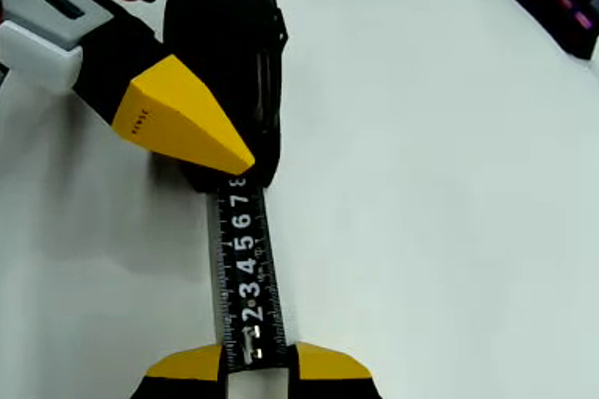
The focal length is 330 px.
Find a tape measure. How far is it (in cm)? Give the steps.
Location: (246, 294)
Edges: (214, 279), (274, 270)
Size in the image = sqrt((274 - 214)**2 + (279 - 270)**2) = 61 px
Real size ~ 2.5 cm
Distance from the camera = focal length * real size / size in the image = 330 * 2.5 / 61 = 13.5 cm
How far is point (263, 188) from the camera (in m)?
0.156
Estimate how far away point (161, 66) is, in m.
0.102
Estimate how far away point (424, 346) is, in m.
0.121
